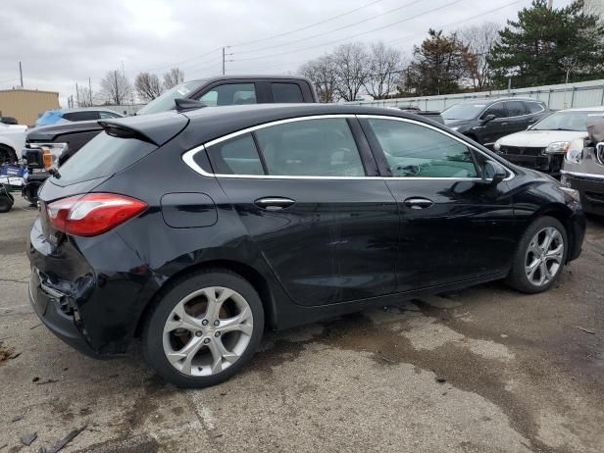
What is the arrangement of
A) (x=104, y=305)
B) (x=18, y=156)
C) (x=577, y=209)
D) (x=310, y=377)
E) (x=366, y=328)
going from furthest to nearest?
1. (x=18, y=156)
2. (x=577, y=209)
3. (x=366, y=328)
4. (x=310, y=377)
5. (x=104, y=305)

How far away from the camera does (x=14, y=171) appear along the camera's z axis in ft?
27.9

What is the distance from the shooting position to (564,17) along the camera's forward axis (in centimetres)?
4072

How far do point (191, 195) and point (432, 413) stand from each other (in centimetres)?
174

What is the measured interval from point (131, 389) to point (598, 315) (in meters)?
3.49

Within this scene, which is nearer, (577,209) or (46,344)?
(46,344)

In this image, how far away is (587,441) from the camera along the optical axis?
2.51 m

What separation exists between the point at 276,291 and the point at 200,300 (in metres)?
0.45

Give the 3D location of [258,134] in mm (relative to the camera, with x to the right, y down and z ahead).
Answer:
(-263, -554, 3095)

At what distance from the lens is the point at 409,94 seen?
204 ft

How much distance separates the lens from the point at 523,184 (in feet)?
13.8

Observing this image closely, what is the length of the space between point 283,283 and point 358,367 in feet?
2.37

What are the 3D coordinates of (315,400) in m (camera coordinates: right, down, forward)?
(0.07, 0.97, 2.86)

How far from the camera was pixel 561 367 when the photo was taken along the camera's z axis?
3.21 meters

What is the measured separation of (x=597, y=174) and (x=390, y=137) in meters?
4.21

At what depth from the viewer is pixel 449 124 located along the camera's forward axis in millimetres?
12908

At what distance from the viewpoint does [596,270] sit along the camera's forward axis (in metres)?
5.11

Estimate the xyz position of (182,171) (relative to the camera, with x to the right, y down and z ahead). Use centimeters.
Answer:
(-65, -30, 282)

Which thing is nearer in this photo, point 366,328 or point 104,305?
point 104,305

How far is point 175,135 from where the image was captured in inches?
114

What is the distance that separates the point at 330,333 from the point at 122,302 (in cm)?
161

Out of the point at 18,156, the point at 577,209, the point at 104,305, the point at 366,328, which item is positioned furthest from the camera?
the point at 18,156

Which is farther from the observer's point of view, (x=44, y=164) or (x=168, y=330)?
(x=44, y=164)
